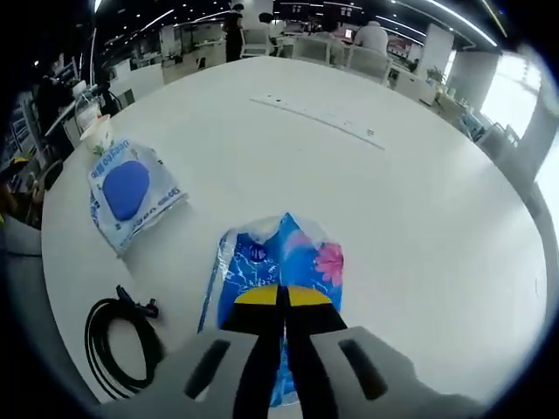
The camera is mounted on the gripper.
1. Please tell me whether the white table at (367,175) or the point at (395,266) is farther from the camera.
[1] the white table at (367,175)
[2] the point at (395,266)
[1] the white table at (367,175)
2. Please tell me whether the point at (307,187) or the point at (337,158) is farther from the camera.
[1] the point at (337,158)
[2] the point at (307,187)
[1] the point at (337,158)
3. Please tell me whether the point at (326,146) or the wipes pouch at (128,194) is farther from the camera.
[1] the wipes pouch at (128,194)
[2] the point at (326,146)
[2] the point at (326,146)
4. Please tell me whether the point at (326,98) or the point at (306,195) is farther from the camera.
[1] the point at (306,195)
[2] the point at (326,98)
[2] the point at (326,98)
